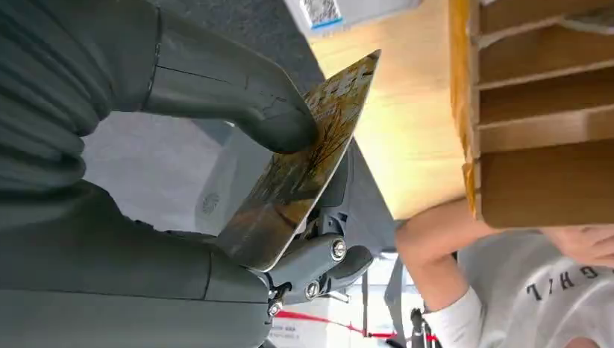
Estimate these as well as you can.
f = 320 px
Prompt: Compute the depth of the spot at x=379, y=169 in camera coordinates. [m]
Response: Somewhere near 0.454 metres.

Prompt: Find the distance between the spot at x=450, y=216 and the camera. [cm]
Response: The camera is 54.0 centimetres from the spot at x=450, y=216.

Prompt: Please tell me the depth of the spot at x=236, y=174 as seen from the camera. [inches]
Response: About 52.1 inches from the camera.

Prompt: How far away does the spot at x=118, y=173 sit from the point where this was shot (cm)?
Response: The camera is 241.8 centimetres from the spot at x=118, y=173.

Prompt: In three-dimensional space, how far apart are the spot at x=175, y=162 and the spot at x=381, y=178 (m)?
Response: It comes to 1.990 metres.

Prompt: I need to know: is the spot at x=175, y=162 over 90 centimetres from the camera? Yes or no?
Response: yes

